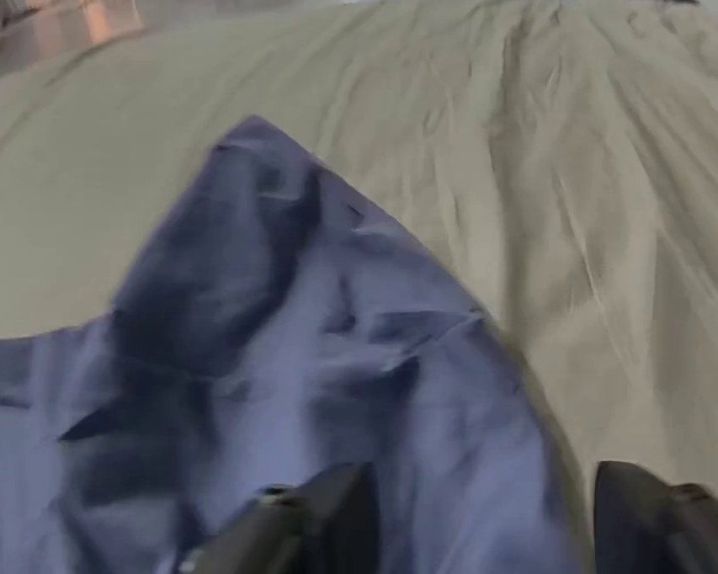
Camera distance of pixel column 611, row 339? approx. 18.3 centimetres
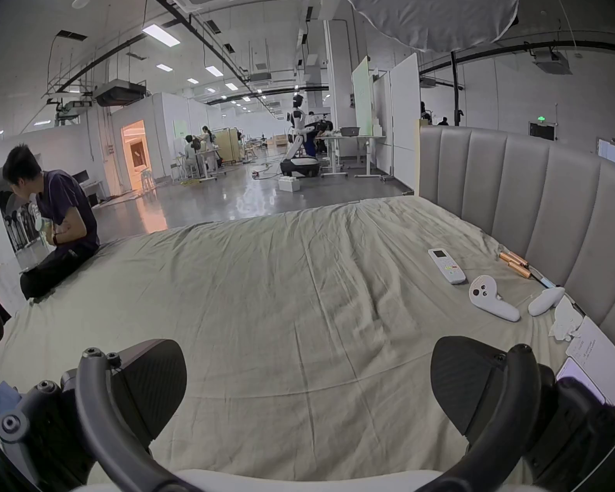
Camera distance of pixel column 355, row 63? approx. 435.9 centimetres
